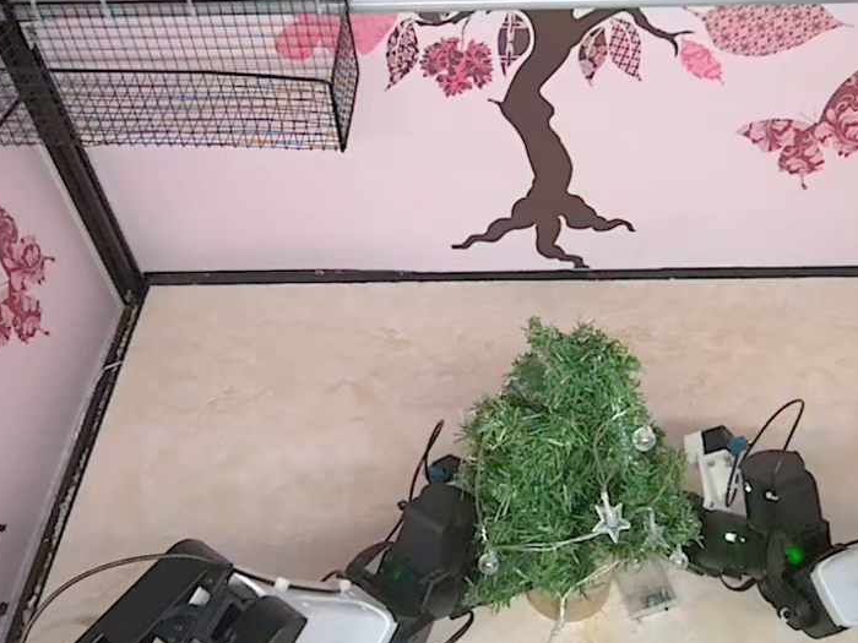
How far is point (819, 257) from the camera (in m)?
1.232
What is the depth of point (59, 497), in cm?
107.4
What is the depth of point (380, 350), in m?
1.167
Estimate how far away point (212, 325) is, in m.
1.197
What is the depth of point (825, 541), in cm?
80.5
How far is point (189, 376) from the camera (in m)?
1.148
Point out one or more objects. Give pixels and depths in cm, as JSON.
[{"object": "black wire basket", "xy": [283, 76], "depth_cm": 82.9}]
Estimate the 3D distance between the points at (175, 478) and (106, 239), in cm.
36.2
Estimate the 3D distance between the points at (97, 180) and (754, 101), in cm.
83.6
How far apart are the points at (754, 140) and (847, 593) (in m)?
0.641
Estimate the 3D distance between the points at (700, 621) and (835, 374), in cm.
39.8
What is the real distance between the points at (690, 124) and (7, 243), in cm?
81.5
